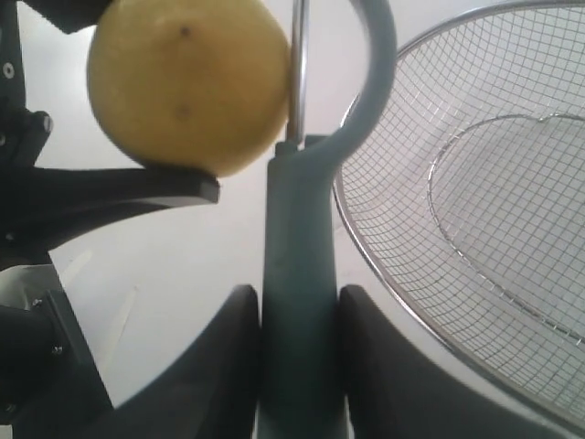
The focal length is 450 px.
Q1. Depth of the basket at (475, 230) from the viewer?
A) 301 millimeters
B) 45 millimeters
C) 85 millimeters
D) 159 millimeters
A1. A

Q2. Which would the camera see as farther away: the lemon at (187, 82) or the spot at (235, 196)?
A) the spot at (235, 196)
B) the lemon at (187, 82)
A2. A

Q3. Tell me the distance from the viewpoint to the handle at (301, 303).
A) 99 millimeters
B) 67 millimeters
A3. A

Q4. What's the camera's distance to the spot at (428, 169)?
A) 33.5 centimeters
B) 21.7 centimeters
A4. A

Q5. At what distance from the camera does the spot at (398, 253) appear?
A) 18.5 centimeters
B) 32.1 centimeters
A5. B

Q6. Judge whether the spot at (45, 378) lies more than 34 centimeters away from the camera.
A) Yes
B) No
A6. A

